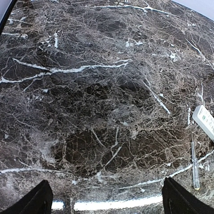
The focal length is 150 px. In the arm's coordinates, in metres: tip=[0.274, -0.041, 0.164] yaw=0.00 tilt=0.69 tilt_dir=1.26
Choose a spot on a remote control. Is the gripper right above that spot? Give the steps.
Remote control: at (210, 128)
Where the gripper would land: (85, 162)
Gap right in the picture ≈ 0.270 m
Gap up in the picture ≈ 0.045 m
Picture right, in the arm's axes = (cos(yaw), sin(yaw)) = (cos(0.00), sin(0.00)) = (1.000, 0.000)
Picture up, in the arm's axes = (-sin(yaw), cos(yaw)) = (0.000, 1.000)
Move = gap right * picture right + gap up * picture up = 0.270 * (1.000, 0.000) + 0.045 * (0.000, 1.000) = (0.270, 0.045) m
Target = tip + move = (0.274, -0.041) + (0.270, 0.045) = (0.544, 0.004) m
Distance to move = sqrt(0.270^2 + 0.045^2) = 0.274 m
Lined up (within 0.02 m)? 0.274 >= 0.02, so no
